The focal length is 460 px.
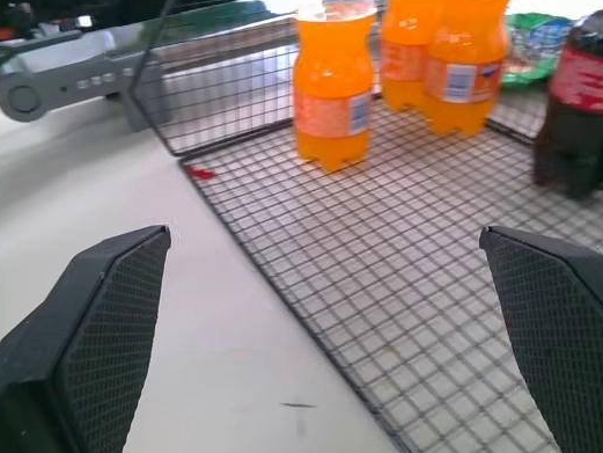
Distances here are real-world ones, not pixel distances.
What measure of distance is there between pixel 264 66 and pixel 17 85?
0.25 m

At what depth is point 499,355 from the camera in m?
0.23

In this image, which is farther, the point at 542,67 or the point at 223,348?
the point at 542,67

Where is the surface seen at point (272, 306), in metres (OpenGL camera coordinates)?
(-0.016, -0.045, -0.260)

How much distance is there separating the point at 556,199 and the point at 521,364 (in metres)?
0.28

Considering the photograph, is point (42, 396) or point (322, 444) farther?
point (322, 444)

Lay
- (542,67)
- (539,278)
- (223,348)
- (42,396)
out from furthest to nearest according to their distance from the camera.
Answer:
1. (542,67)
2. (223,348)
3. (539,278)
4. (42,396)

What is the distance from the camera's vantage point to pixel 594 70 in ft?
0.89

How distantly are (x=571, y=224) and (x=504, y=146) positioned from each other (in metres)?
0.10

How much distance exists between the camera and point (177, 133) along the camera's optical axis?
42.8 centimetres

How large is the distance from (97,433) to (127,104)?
406 millimetres

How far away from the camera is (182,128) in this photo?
1.429ft

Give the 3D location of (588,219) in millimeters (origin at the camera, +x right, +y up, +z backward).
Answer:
(190, 5, -307)

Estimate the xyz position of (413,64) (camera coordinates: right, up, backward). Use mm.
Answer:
(98, 141, -396)

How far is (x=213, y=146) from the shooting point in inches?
15.72

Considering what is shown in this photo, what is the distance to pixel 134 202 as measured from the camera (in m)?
0.34

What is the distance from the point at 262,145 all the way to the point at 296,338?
0.687 ft

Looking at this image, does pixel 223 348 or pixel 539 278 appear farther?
pixel 223 348

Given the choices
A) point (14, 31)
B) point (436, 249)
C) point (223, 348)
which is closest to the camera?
point (223, 348)

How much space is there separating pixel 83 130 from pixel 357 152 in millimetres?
276

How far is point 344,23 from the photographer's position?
0.30m

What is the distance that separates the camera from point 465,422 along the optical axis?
207 mm

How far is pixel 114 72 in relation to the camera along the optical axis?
395 millimetres
